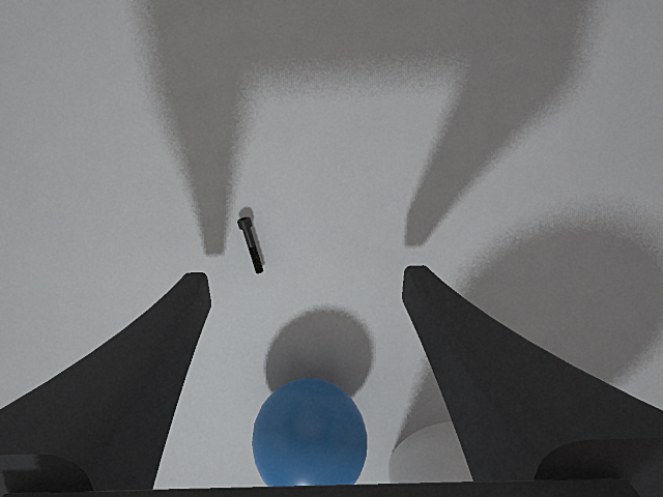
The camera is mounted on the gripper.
The camera sees the bolt near (251, 243) at a depth of 12.6 cm.
Looking through the camera, the spot at pixel (270, 194) is about 12.4 cm away.
Seen from the camera, the ball near (309, 436) lies at a depth of 12.2 cm.
Straight-line distance, the bolt near (251, 243) to the ball near (309, 436): 6.6 cm.
